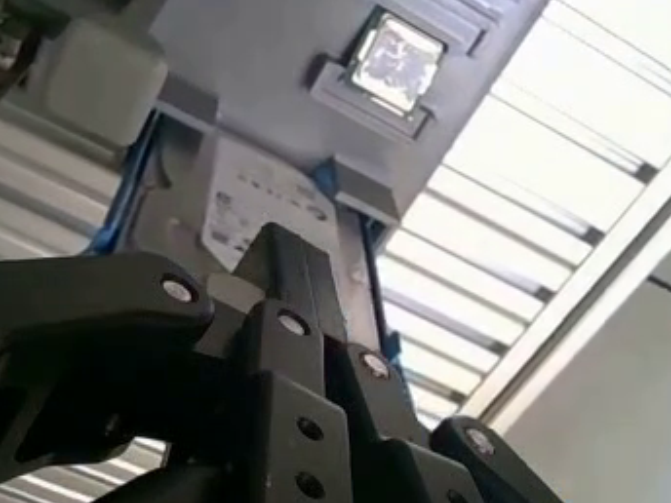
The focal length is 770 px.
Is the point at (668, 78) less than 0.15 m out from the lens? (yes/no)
no
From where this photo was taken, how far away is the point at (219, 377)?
Its depth is about 0.11 m.
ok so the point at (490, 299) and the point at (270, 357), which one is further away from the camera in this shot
the point at (490, 299)
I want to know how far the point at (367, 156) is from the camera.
The depth is 0.37 m.
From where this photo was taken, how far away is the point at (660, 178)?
Somewhere near 0.40 m.
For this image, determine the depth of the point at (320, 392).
I'd estimate 0.10 m.
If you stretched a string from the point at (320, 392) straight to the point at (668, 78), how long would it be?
Close to 0.32 m.
